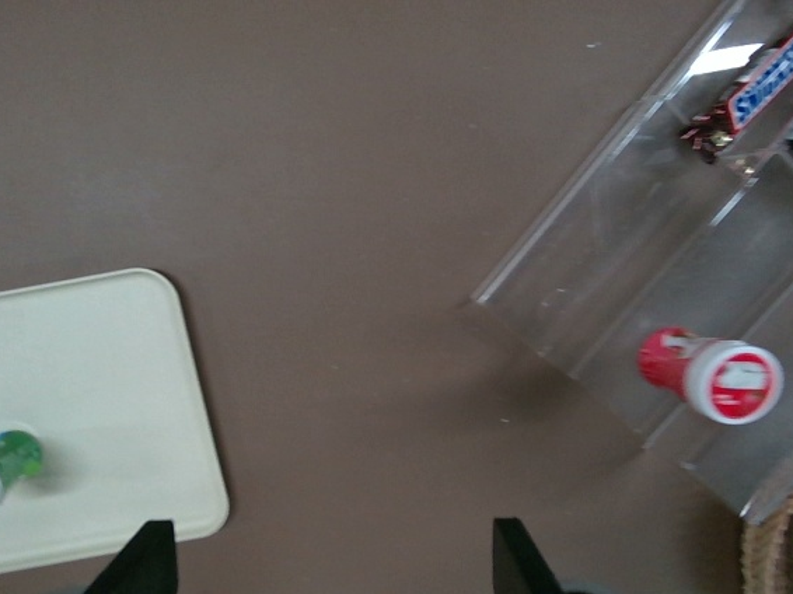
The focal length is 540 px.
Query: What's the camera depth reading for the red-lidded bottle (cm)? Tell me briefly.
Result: The red-lidded bottle sits 34.9 cm from the camera.
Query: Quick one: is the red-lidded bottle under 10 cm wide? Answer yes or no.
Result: yes
